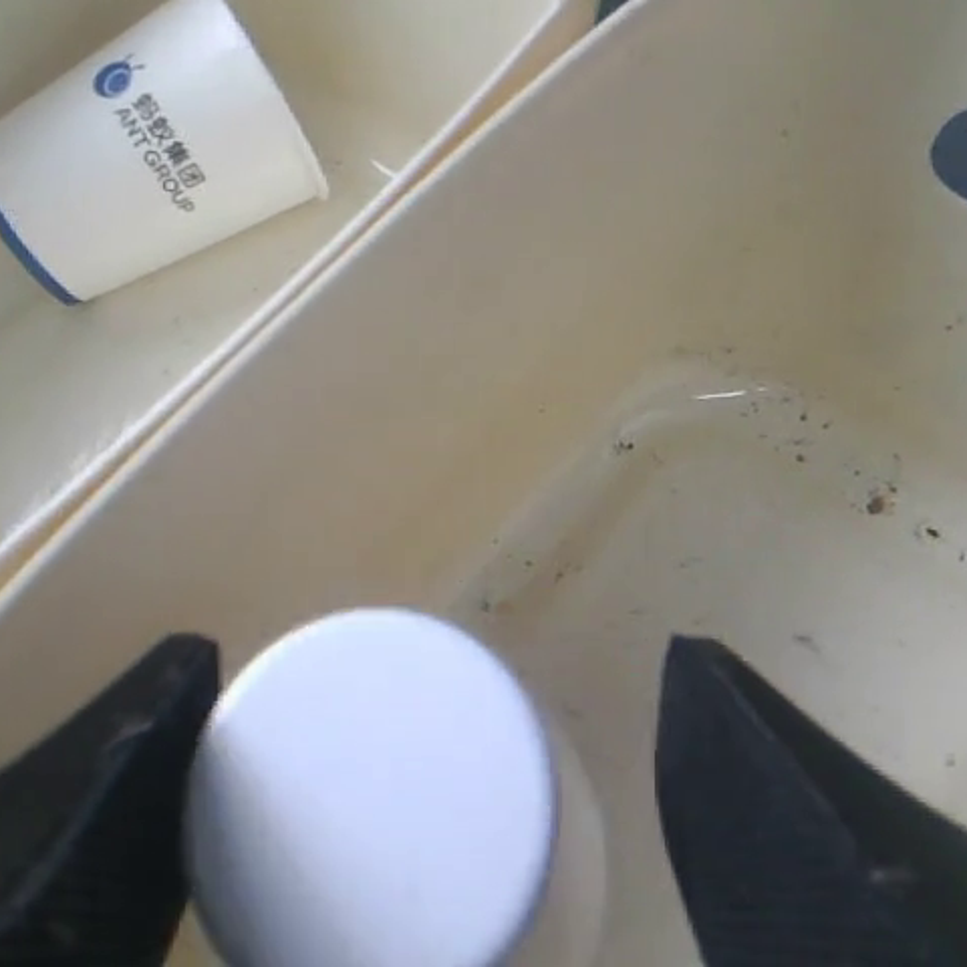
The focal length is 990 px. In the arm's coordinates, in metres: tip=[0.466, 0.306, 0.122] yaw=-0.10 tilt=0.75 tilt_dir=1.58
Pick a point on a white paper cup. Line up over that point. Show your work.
White paper cup: pixel (142, 148)
Going straight down, the gripper lands at: (445, 705)
Gap right in the image: about -0.092 m
Gap up in the image: about 0.161 m
Image right, in the arm's axes = (cos(yaw), sin(yaw)) = (cos(-0.10), sin(-0.10)) = (0.995, -0.100)
Image up, in the arm's axes = (-sin(yaw), cos(yaw)) = (0.100, 0.995)
Move = gap right * image right + gap up * image up = -0.092 * (0.995, -0.100) + 0.161 * (0.100, 0.995) = (-0.075, 0.169) m
Goal = tip + move = (0.466, 0.306) + (-0.075, 0.169) = (0.391, 0.475) m
Distance to move = sqrt((-0.075)^2 + 0.169^2) = 0.185 m
Lined up before moving (within 0.02 m)? 0.185 >= 0.02, so no
